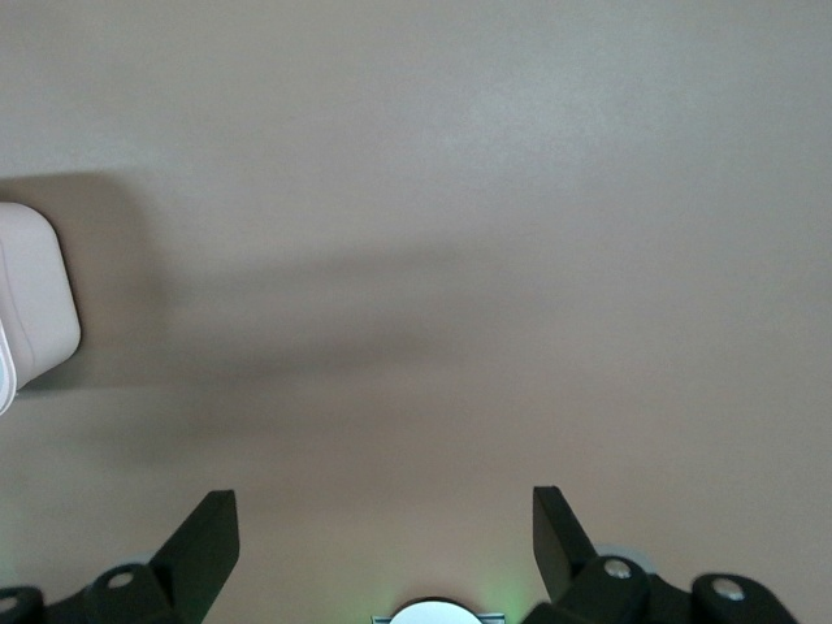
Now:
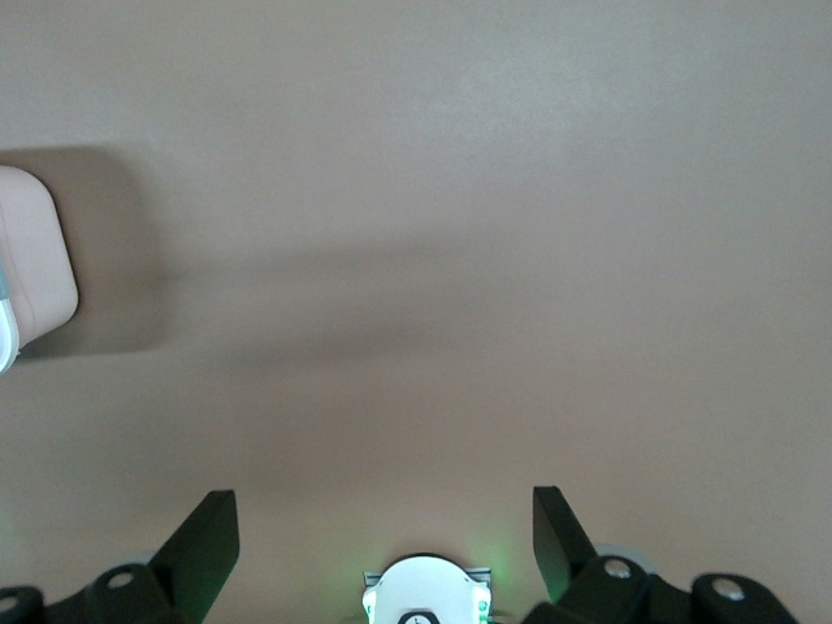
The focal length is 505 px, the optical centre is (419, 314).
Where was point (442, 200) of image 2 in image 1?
[452, 234]
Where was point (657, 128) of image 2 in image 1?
[674, 159]
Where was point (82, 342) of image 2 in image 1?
[84, 376]
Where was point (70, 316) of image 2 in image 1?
[73, 352]
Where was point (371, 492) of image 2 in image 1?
[378, 531]
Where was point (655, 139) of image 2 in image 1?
[673, 171]
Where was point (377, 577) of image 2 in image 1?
[386, 621]
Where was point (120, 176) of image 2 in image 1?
[124, 209]
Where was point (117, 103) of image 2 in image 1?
[122, 136]
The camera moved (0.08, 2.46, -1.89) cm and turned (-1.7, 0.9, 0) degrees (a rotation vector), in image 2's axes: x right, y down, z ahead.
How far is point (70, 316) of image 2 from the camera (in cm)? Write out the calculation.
Match in image 1: (73, 352)
Lens distortion: small
With the camera's turn undone = (73, 352) rotated by (1.7, -0.9, 0) degrees = (62, 337)
Parallax in y = 337 - 316 = 21 px
Pixels from centre = 337 - 314 = 23 px
Depth = (focal length * move down - pixels from centre * move ahead) / parallax = (505 * 2.46 - 23 * (-1.89)) / 21 = (1242.3 - (-43.47)) / 21 = 1285.77 / 21 = 61.2 cm
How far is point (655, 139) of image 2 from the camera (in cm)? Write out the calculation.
Match in image 1: (673, 171)
Lens distortion: small
With the camera's turn undone = (673, 171) rotated by (1.7, -0.9, 0) degrees = (665, 156)
Parallax in y = 156 - 139 = 17 px
Pixels from centre = 156 - 314 = -158 px
Depth = (focal length * move down - pixels from centre * move ahead) / parallax = (505 * 2.46 - (-158) * (-1.89)) / 17 = (1242.3 - 298.62) / 17 = 943.68 / 17 = 55.5 cm
